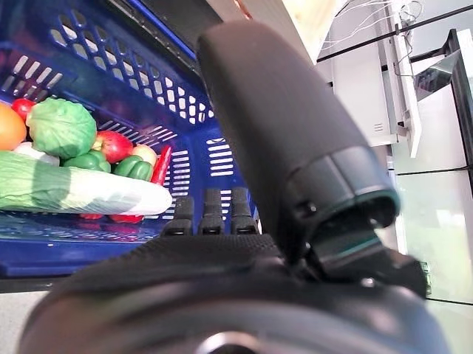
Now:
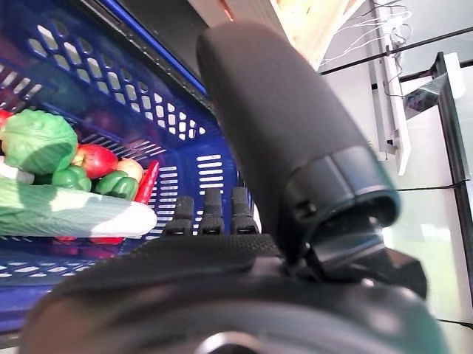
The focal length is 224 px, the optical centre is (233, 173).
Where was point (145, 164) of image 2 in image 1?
[158, 149]
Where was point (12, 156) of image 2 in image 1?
[40, 141]
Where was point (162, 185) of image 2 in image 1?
[175, 169]
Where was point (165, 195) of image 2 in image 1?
[178, 178]
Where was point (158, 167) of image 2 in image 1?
[170, 152]
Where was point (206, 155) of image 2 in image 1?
[215, 138]
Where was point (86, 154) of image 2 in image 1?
[104, 140]
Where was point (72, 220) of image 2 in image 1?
[97, 198]
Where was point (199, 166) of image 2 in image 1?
[209, 149]
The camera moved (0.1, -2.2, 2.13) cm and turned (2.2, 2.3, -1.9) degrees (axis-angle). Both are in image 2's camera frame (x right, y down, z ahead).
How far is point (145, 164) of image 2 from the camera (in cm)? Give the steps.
Match in image 1: (158, 149)
Lens distortion: small
With the camera's turn undone = (158, 149) rotated by (-2.2, -2.3, 1.9) degrees = (149, 155)
Disparity in y = 155 − 164 = -9 px, too small to triangulate
Depth by eye ≈ 51.4 cm
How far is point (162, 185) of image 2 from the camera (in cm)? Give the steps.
Match in image 1: (175, 169)
Lens distortion: small
With the camera's turn undone = (175, 169) rotated by (-2.2, -2.3, 1.9) degrees = (165, 176)
Disparity in y = 176 − 185 = -9 px, too small to triangulate
Depth by eye ≈ 50.5 cm
